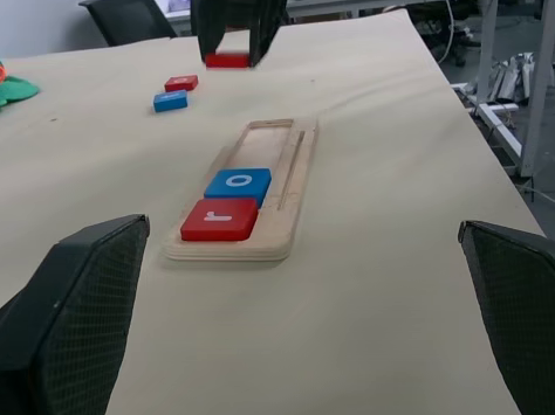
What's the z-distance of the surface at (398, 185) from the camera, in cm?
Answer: The surface at (398, 185) sits about 24.2 cm away.
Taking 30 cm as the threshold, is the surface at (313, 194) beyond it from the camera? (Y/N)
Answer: N
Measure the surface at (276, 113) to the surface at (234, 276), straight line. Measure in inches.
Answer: Around 8.0 in, point to point.
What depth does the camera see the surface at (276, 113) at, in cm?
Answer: I'd estimate 36.5 cm.
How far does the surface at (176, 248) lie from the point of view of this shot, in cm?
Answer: 20.0 cm from the camera.
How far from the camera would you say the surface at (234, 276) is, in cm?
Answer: Somewhere near 18.9 cm.
